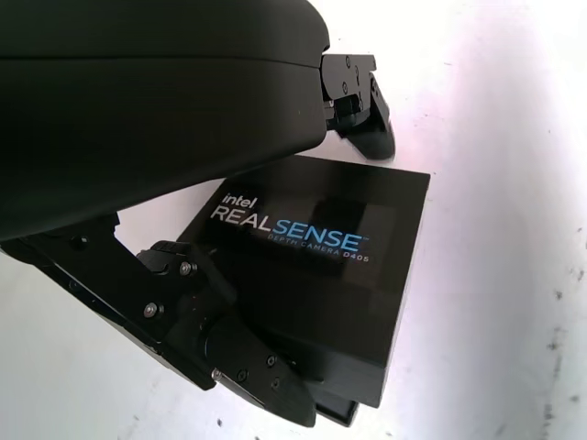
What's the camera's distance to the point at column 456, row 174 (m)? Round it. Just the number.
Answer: 0.24
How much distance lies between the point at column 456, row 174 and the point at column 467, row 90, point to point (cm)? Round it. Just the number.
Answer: 7
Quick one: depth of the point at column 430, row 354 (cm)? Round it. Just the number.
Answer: 22
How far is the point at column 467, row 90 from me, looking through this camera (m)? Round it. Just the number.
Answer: 0.26
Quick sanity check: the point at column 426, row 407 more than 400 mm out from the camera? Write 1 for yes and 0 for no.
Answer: 0
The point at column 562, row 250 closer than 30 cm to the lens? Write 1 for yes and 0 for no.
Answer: 1
